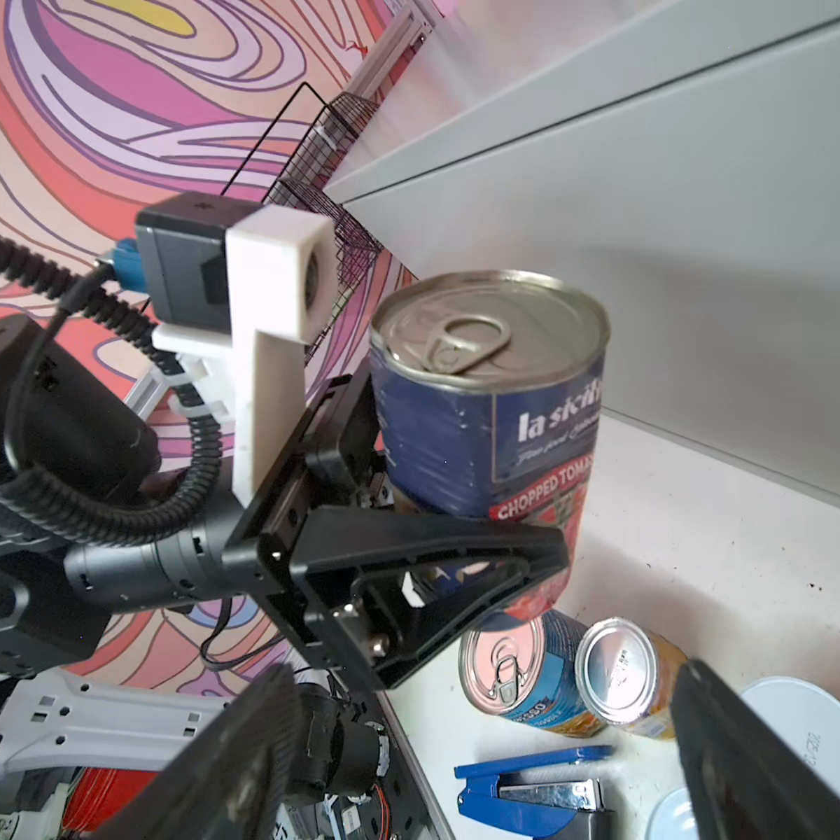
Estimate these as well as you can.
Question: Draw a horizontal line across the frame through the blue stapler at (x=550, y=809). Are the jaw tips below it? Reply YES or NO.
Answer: NO.

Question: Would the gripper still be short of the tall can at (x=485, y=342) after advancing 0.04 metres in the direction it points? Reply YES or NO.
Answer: YES.

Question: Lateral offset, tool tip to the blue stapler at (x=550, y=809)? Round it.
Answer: 0.05 metres right.

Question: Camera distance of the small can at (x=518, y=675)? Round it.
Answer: 0.34 metres.

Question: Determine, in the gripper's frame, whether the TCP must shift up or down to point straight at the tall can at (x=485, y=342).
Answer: Up.

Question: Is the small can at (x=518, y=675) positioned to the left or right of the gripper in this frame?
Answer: Right.

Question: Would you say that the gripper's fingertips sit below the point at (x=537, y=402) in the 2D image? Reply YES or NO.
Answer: YES.

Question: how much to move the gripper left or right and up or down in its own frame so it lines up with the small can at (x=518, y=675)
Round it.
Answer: 0.03 metres right, 0.22 metres down.

